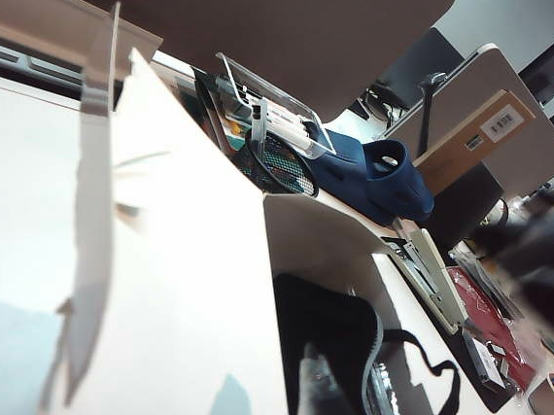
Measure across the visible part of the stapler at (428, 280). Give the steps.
True size ≈ 5.4 cm
Opposite edges: (414, 288), (446, 272)
Size in the image = √((446 − 414)² + (288 − 272)²) = 36 px
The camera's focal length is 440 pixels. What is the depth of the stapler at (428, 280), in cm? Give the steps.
Depth = focal length × true size / size in the image = 440 × 5.4 / 36 = 66.0 cm
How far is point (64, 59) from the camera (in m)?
0.471
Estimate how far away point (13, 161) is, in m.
0.333
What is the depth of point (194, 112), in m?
0.579
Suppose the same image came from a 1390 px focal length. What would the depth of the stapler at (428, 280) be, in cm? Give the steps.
Depth = focal length × true size / size in the image = 1390 × 5.4 / 36 = 208.5 cm
